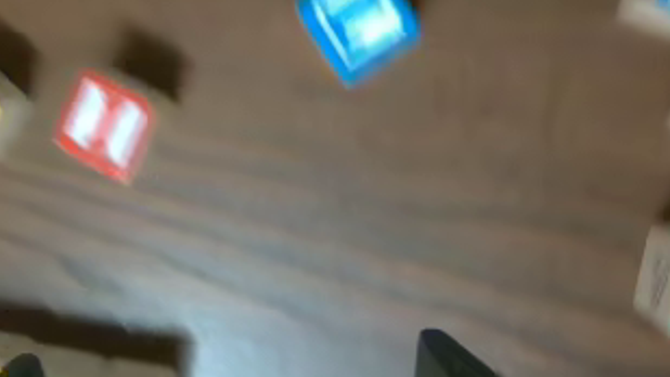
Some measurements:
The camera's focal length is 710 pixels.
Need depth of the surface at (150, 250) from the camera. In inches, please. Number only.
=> 11.0
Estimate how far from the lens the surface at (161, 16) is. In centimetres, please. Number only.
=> 26.4
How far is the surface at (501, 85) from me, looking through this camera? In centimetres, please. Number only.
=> 26.5
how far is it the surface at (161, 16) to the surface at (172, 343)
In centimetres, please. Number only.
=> 13.2
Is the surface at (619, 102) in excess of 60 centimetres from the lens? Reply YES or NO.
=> NO
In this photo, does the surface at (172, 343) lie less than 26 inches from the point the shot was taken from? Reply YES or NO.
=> YES
